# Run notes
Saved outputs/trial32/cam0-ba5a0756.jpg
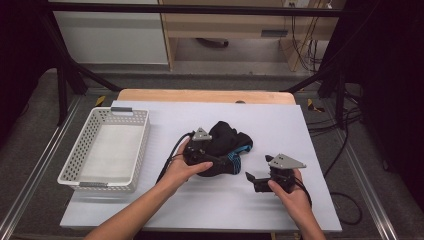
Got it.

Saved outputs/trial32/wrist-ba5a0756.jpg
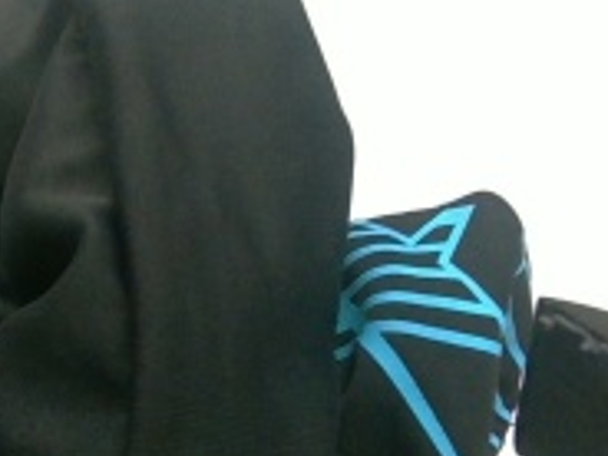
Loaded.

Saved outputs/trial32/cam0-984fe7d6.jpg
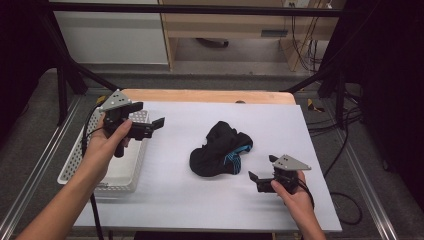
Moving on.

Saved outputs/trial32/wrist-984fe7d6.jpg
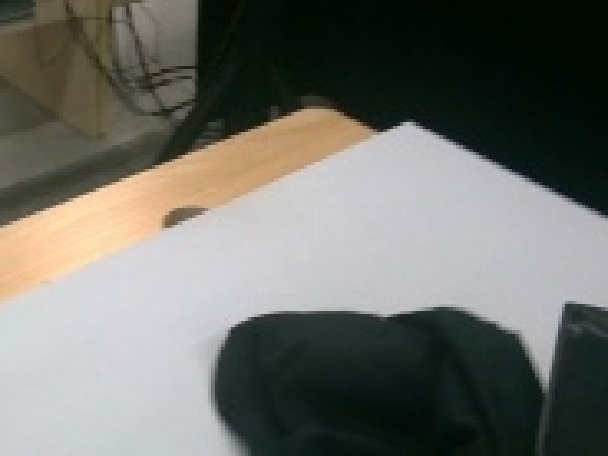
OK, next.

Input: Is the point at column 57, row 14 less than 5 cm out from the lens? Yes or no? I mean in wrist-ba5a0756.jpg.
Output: no
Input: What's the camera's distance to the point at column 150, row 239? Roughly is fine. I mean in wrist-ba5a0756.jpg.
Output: 7 cm
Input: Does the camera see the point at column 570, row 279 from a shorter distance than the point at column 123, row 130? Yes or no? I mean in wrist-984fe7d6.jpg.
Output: yes
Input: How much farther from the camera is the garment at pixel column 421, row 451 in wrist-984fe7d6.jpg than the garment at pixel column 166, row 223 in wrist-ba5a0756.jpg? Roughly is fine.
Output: 25 cm
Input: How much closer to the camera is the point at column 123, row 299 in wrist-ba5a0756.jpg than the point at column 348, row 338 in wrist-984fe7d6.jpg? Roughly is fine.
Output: 30 cm
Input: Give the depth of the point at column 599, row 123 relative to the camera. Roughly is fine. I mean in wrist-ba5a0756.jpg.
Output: 31 cm
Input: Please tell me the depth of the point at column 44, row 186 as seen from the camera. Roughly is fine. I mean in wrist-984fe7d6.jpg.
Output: 165 cm
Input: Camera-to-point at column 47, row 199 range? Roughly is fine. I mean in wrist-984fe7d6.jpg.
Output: 161 cm
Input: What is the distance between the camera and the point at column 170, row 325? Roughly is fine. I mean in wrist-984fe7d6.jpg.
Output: 44 cm
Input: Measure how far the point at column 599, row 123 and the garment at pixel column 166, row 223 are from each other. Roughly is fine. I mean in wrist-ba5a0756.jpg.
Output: 27 cm
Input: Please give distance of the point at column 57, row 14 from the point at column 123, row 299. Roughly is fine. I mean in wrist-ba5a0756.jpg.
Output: 6 cm
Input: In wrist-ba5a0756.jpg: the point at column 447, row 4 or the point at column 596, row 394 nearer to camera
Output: the point at column 596, row 394
